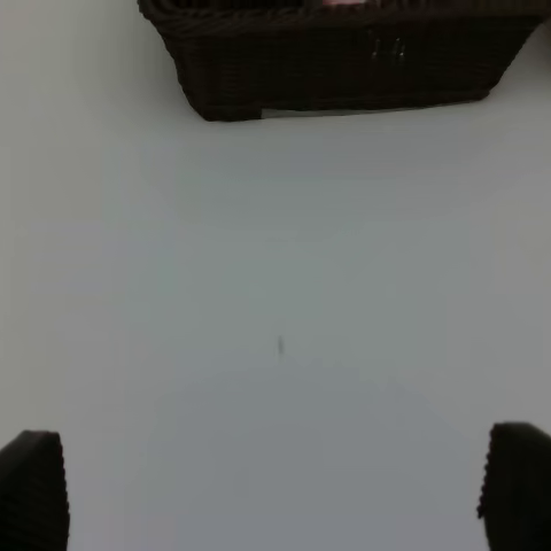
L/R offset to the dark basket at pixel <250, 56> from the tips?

left by 0.4 cm

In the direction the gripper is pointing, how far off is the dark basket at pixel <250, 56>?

39.5 cm

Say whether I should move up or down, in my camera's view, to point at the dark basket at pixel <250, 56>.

up

